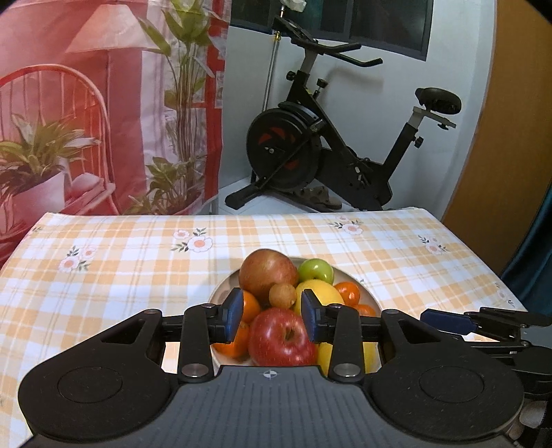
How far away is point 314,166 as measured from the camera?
127.3 cm

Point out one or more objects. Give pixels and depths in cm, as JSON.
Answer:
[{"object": "red printed curtain", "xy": [103, 103], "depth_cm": 44.9}, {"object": "desk", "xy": [345, 248], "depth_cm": 40.3}, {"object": "black exercise bike", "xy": [328, 137], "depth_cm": 116.7}, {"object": "shiny red apple", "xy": [281, 336], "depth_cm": 19.8}, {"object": "little brown rough-skinned fruit", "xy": [282, 295], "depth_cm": 23.6}, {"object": "duller red-brown apple", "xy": [267, 273], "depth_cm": 26.7}]

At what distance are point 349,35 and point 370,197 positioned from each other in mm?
1010

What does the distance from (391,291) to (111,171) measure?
0.67m

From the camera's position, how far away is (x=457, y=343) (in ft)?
0.20

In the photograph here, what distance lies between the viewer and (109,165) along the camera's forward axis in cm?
55.2

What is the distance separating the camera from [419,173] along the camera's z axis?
121.0cm

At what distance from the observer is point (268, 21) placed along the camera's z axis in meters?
1.26

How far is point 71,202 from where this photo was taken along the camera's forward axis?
0.47 metres

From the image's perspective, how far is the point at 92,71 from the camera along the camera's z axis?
14.89 inches

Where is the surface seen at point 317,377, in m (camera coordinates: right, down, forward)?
(0.012, 0.037, 0.058)

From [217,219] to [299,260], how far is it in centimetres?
18.1

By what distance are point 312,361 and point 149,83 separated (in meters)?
0.72

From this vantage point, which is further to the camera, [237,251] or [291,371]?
[237,251]

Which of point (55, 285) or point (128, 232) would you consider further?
point (128, 232)

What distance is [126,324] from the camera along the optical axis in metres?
0.08

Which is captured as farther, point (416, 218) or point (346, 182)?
point (346, 182)

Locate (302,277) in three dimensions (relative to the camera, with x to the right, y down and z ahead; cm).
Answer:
(3.6, 5.1, 29.2)
